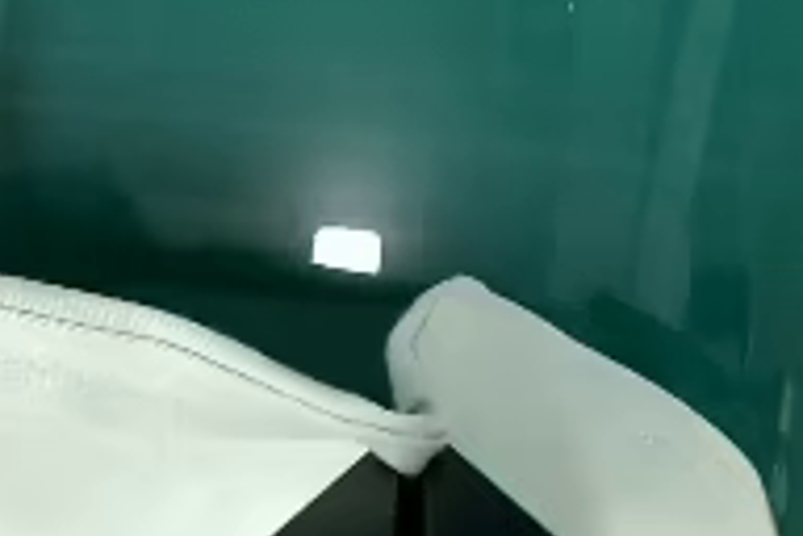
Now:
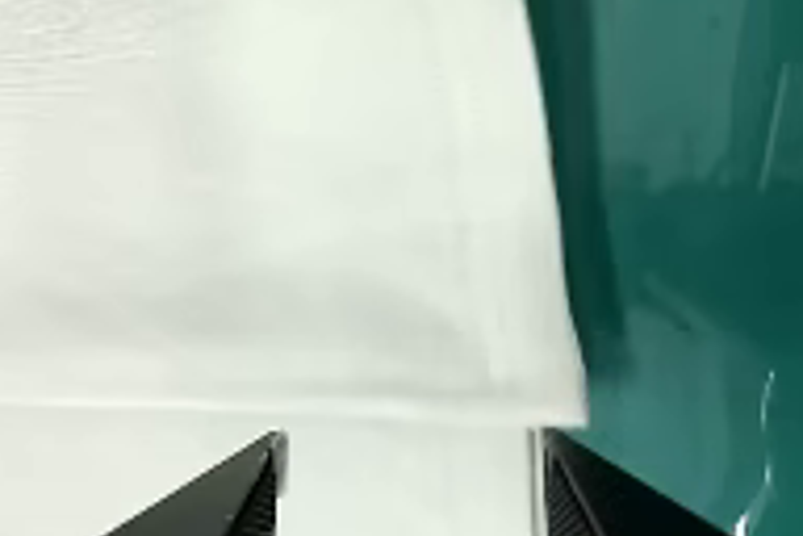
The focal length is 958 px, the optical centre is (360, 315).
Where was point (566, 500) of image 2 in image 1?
on the gripper
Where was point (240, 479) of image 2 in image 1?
on the gripper
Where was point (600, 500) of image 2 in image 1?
on the gripper
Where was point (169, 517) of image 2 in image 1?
on the gripper
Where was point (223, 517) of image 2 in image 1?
on the gripper
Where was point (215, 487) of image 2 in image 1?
on the gripper
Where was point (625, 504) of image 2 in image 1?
on the gripper
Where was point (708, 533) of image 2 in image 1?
on the gripper
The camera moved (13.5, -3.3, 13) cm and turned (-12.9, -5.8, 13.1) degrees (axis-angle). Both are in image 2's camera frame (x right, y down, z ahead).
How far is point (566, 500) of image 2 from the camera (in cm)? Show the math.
Same point in image 1: it moves with the camera, so can't triangulate
Depth: about 16.6 cm
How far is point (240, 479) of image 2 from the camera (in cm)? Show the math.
Same point in image 1: it moves with the camera, so can't triangulate
Depth: about 14.4 cm
